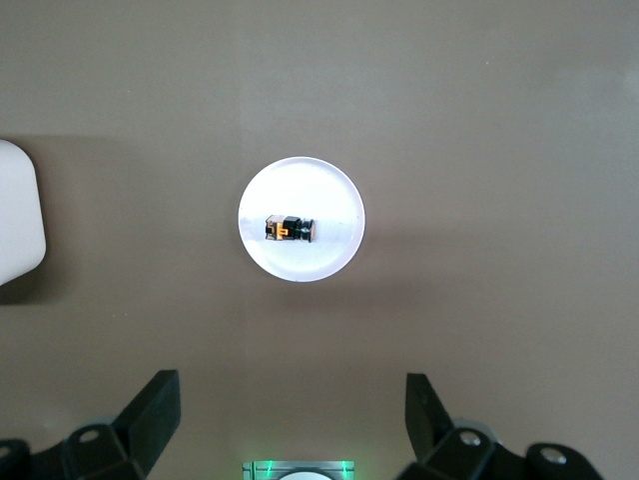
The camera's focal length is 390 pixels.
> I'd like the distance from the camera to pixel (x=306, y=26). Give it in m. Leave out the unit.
0.527
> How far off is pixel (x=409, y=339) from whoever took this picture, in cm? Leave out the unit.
62.4
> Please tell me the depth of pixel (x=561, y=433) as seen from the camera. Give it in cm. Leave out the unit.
65.9
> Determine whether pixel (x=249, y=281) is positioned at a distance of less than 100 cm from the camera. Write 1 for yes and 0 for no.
1
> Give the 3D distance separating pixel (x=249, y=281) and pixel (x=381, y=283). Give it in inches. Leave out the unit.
8.2
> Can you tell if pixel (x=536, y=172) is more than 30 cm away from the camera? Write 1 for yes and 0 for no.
1
